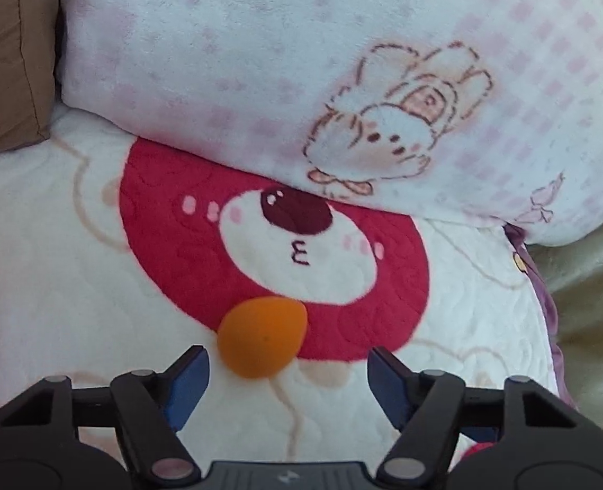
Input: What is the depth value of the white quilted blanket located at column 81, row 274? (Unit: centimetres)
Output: 17.7 centimetres from the camera.
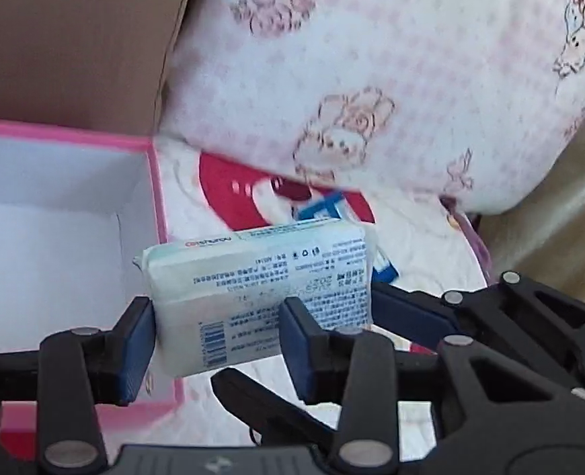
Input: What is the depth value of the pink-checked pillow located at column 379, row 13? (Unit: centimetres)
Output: 44.8 centimetres from the camera.
